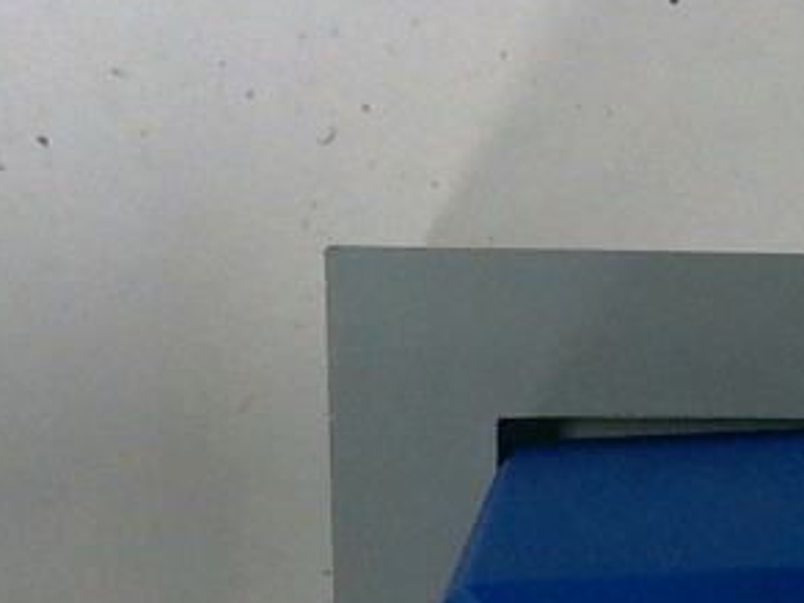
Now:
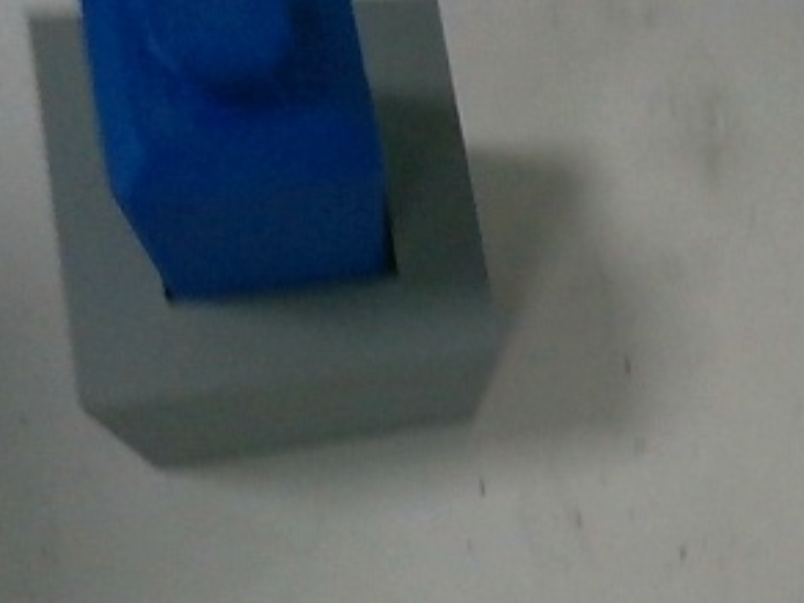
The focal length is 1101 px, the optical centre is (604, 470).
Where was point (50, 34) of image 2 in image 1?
[378, 286]
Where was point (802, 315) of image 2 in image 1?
out of view
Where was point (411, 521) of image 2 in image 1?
out of view
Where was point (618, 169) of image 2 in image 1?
out of view
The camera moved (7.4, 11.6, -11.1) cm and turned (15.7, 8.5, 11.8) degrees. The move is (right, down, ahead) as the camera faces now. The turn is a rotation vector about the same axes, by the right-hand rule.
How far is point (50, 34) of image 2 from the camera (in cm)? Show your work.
Match in image 1: (378, 286)
Lens distortion: small
With the camera's turn undone = (378, 286) rotated by (-15.7, -8.5, -11.8) degrees = (199, 657)
Parallax in y = 657 - 34 = 623 px
Pixels from centre = 657 - 470 = 187 px
Depth = (focal length · move down - pixels from centre · move ahead) / parallax = (1101 · 11.6 - 187 · (-11.1)) / 623 = (12771.6 - (-2075.7)) / 623 = 14847.3 / 623 = 23.8 cm
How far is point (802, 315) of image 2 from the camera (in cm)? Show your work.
Match in image 1: out of view, so can't triangulate
Depth by eye ≈ 35.3 cm
